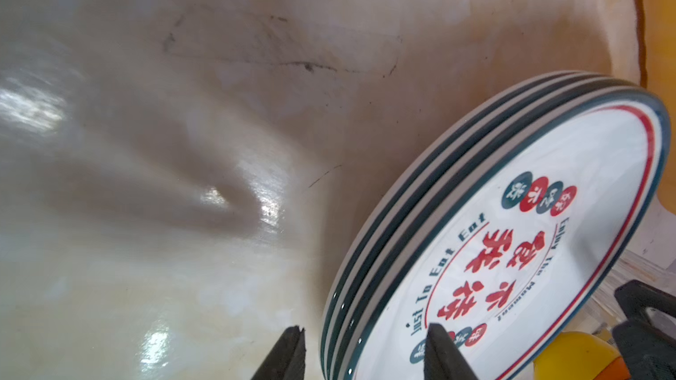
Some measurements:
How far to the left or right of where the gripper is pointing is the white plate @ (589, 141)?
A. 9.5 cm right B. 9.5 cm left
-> A. 9.5 cm right
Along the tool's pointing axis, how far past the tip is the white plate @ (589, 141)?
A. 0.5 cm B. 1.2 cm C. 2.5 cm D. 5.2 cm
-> D. 5.2 cm
